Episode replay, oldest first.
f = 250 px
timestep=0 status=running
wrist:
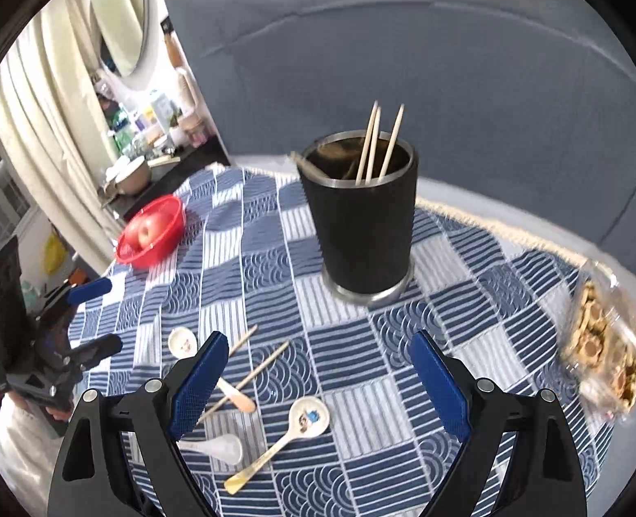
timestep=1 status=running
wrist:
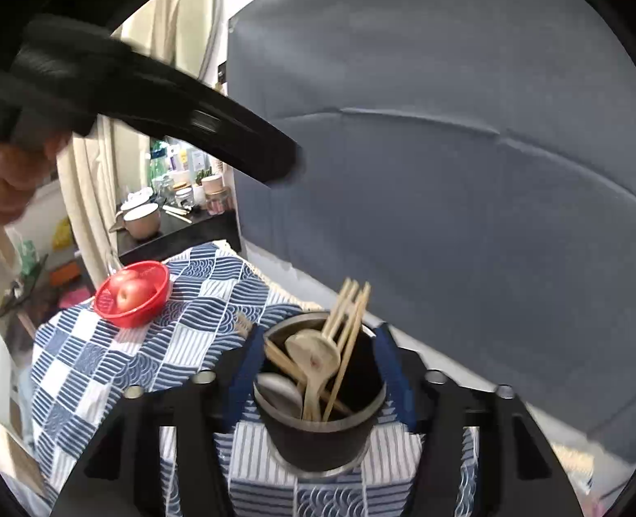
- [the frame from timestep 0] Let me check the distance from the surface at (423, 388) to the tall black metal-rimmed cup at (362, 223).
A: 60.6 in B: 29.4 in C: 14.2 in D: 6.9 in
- D
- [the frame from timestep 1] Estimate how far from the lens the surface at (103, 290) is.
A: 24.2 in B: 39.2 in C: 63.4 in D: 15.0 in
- D
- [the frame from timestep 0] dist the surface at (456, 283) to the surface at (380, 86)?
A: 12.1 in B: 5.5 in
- A
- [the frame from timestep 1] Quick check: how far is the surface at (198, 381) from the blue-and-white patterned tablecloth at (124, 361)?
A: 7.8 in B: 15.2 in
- B
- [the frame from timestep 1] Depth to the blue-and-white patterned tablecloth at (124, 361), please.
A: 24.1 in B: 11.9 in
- B
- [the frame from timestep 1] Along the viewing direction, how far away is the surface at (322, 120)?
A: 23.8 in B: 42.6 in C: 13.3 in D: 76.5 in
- C
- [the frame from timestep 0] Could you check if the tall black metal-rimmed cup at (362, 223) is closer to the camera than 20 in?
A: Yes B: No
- A
